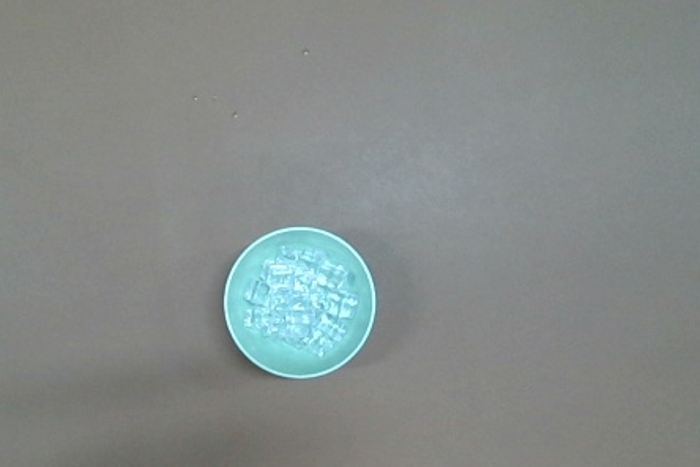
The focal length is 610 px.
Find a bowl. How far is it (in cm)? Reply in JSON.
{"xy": [249, 339], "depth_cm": 56.7}
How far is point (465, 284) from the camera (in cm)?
59.8
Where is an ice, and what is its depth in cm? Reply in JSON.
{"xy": [303, 297], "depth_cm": 57.3}
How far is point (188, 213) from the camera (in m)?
0.587
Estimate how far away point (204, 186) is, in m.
0.584
